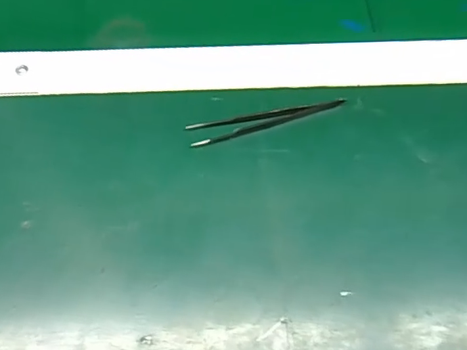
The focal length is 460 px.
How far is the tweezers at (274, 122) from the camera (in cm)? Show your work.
Opposite edges: (186, 131), (344, 103)
Real span across the view ≈ 11.7 cm
Span in the image = √((344 - 186)² + (131 - 103)²) = 160 px
Depth = focal length × real span / span in the image = 460 × 11.7 / 160 = 33.6 cm
